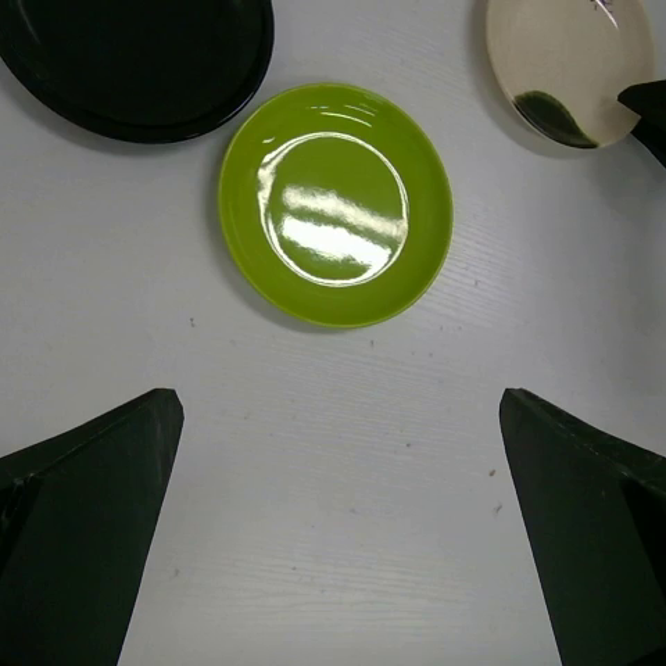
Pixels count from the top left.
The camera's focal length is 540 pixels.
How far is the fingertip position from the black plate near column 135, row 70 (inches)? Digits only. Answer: 10.0
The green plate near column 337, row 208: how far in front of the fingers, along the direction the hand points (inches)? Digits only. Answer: 7.9
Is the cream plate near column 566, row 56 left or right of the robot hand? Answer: right
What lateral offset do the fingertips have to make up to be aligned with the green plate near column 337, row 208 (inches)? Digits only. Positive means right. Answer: -0.3
